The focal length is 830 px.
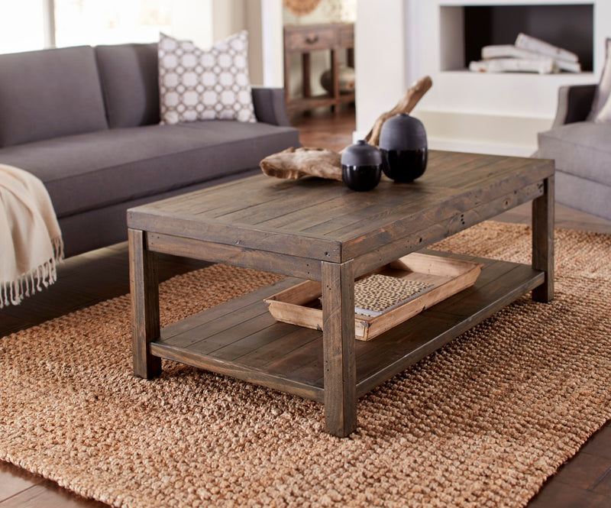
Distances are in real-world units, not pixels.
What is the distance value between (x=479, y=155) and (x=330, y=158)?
0.59 meters

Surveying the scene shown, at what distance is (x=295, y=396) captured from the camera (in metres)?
2.14

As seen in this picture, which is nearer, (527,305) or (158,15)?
(527,305)

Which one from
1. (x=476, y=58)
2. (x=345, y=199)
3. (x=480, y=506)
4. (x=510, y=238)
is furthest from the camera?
(x=476, y=58)

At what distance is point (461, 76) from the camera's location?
215 inches

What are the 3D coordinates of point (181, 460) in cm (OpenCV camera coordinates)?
(-27, 45, 183)

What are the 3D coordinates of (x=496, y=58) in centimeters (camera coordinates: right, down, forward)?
(125, -128, 544)

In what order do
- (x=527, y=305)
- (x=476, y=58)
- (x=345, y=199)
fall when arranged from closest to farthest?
1. (x=345, y=199)
2. (x=527, y=305)
3. (x=476, y=58)

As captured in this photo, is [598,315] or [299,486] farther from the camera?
[598,315]

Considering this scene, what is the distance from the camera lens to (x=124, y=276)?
10.8ft

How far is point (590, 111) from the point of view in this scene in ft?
13.4

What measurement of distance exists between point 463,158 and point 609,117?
147 centimetres

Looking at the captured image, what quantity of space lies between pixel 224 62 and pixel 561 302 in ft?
7.16

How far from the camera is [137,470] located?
179 centimetres

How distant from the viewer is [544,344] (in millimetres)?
2443

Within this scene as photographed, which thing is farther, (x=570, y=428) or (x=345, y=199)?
(x=345, y=199)

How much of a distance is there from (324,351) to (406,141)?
801mm

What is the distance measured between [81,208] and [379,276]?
4.07 ft

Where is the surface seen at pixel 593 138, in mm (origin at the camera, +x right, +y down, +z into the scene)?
(1253, -501, 3613)

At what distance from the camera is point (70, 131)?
12.6 ft

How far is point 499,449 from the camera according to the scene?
5.99ft

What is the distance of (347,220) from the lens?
6.70ft

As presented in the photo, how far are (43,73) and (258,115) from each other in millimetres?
1111
